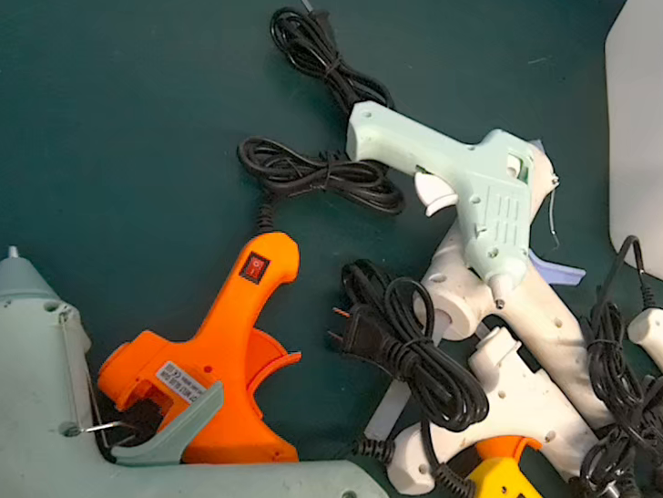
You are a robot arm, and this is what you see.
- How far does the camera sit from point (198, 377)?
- 272 mm
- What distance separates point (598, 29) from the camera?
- 502 mm
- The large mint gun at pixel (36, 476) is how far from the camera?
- 229 mm
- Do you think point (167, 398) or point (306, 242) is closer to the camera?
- point (167, 398)
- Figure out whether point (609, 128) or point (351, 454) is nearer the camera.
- point (351, 454)
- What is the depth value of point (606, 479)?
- 281 mm
